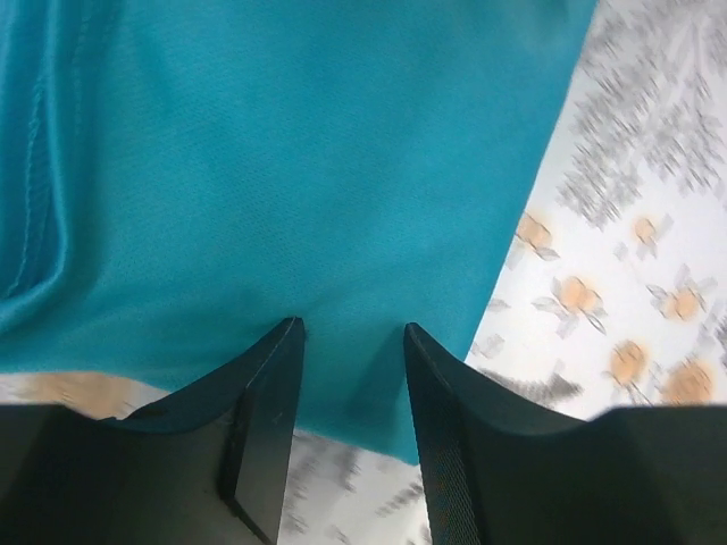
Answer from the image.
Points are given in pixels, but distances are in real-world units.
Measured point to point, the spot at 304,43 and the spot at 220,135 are 3.8 centimetres apart.
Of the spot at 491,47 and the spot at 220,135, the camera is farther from the spot at 491,47.
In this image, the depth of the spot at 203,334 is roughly 13.7 centimetres.
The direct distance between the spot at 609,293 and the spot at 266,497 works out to 16.0 centimetres.
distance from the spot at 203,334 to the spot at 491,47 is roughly 13.4 centimetres
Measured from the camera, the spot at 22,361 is 12.3 centimetres away.
